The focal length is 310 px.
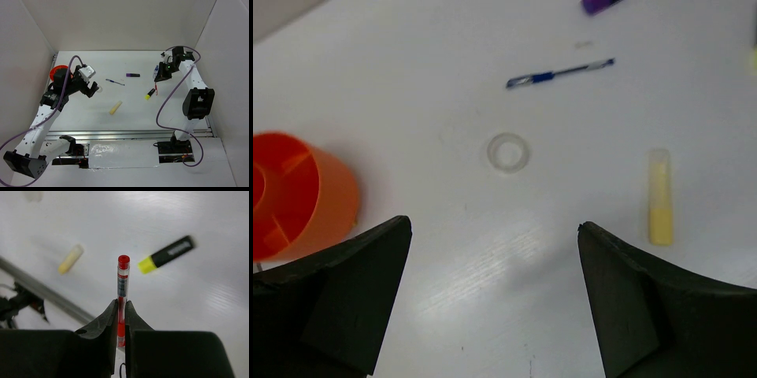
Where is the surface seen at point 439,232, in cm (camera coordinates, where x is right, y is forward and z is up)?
(-8.4, 40.2, -5.3)

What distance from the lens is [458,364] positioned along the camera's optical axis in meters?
0.366

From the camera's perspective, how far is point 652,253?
0.365 metres

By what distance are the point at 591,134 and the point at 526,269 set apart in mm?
193

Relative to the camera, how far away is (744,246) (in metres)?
0.354

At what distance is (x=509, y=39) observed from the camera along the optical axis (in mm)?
448

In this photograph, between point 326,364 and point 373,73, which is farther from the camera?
point 373,73

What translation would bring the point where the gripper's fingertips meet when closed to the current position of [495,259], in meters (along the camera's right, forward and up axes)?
(-0.005, 0.236, -0.068)

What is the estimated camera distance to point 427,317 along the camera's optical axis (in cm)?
38.2

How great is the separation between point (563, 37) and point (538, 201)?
239mm

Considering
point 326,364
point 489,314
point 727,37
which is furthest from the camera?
point 727,37

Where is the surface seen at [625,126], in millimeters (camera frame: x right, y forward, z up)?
(157, 400, 85)

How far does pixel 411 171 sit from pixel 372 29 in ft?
0.805

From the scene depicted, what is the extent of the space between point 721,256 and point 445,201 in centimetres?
34.1

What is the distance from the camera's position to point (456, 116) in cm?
43.2

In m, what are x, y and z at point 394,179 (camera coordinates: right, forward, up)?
(-0.152, 0.424, 0.017)

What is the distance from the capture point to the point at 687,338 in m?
0.062

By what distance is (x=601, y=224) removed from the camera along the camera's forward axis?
0.378m

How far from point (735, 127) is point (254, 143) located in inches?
23.07

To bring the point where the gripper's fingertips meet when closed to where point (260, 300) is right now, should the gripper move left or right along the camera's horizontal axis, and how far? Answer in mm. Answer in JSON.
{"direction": "left", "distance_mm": 42}

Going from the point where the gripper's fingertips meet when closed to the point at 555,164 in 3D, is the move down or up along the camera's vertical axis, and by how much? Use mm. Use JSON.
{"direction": "up", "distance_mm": 52}

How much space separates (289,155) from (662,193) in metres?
0.480

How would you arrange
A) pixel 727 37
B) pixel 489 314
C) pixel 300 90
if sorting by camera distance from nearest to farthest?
pixel 489 314 → pixel 727 37 → pixel 300 90

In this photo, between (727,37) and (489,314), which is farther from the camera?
(727,37)

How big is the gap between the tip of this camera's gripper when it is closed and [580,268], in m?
0.254

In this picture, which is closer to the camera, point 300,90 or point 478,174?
point 478,174

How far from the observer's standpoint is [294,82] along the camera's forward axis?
1.570ft
